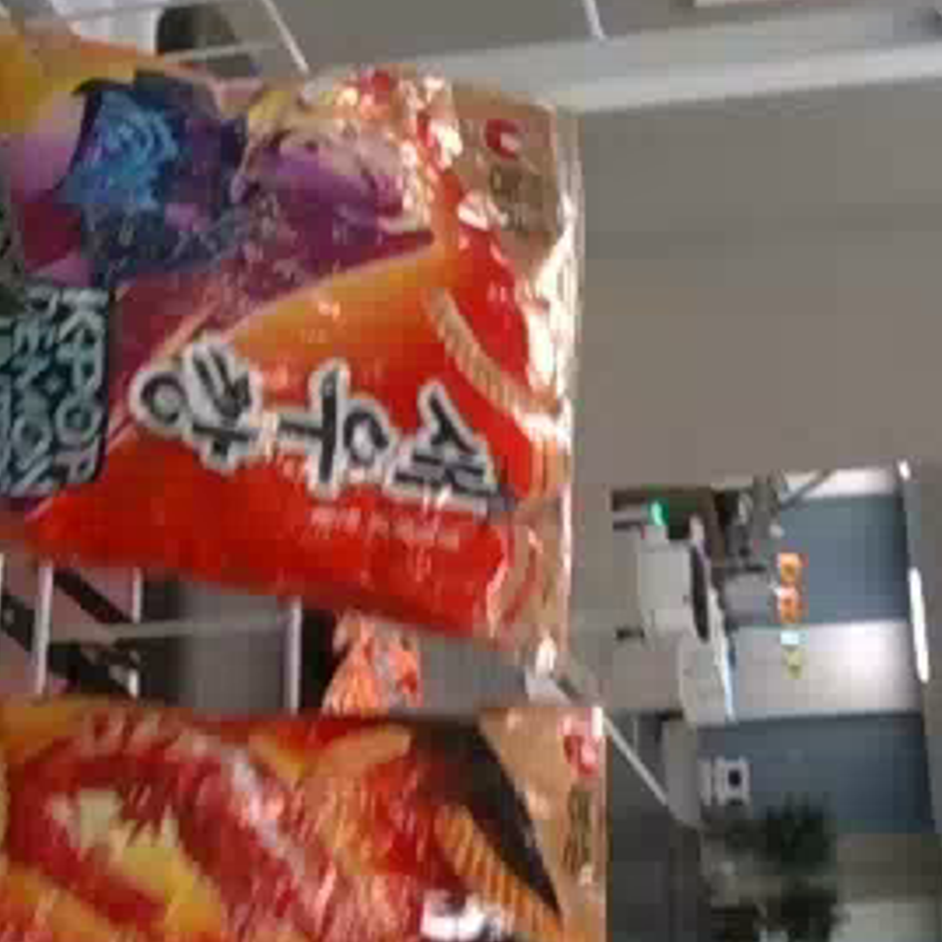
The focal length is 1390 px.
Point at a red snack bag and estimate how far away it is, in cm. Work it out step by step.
Location: (281, 372)
Edges: (148, 569), (188, 70)
Apparent span = sqrt((188 - 148)^2 + (569 - 70)^2) = 501 px
Physical span ≈ 12.4 cm
Distance from the camera = focal length * physical span / apparent span = 1390 * 12.4 / 501 = 34.4 cm
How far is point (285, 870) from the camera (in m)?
0.307
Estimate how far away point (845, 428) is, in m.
2.017
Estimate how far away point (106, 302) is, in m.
0.322
